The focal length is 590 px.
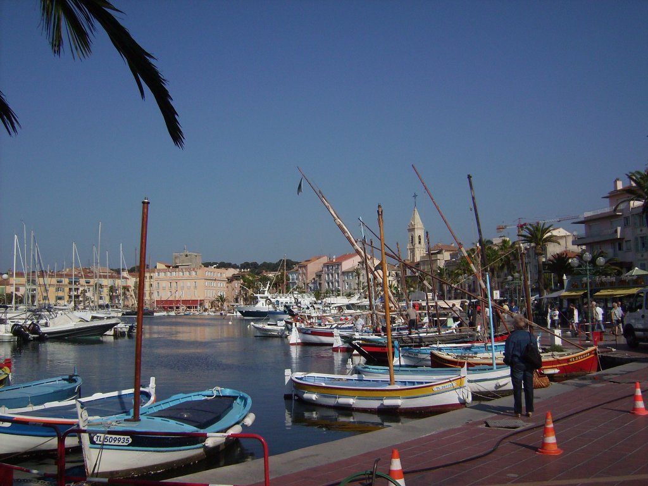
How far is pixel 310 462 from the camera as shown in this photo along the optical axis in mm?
9094

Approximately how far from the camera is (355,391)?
19.1m

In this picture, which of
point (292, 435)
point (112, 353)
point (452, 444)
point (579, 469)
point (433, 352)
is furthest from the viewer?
point (112, 353)

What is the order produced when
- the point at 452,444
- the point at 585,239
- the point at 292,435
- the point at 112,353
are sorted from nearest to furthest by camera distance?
the point at 452,444
the point at 292,435
the point at 112,353
the point at 585,239

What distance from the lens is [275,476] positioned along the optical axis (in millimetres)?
8398

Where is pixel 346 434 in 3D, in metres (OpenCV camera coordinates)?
(0.66, 5.59, 17.22)

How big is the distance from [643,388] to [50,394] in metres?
16.8

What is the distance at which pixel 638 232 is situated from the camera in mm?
63750

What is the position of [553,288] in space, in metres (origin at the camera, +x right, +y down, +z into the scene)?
(29.66, 5.93, 76.19)

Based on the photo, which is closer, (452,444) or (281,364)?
(452,444)

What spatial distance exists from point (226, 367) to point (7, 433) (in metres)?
23.3

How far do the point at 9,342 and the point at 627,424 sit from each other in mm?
60473

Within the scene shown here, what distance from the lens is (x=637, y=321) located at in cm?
2627

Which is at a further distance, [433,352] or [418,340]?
[418,340]

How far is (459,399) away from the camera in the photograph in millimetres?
18172

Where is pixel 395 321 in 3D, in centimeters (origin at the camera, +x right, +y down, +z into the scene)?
(632, 693, 5228)

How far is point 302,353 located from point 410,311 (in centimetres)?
1237

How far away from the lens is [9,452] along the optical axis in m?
13.9

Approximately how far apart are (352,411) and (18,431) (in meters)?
9.99

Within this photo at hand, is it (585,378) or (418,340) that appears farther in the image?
(418,340)

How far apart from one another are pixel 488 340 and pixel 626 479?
24159mm

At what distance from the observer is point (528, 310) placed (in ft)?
92.2

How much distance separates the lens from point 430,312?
55.5 m
